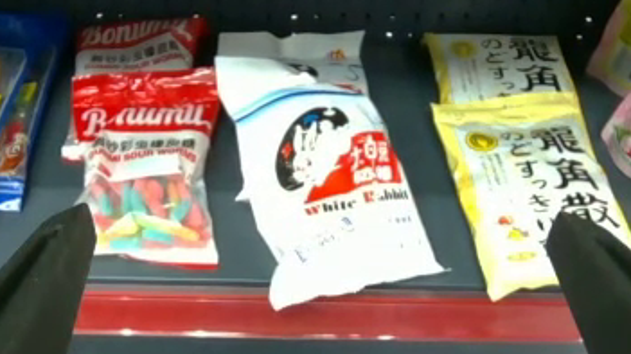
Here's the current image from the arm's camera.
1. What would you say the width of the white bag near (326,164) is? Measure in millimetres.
Around 116 millimetres
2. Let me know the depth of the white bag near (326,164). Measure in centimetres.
Around 45.0 centimetres
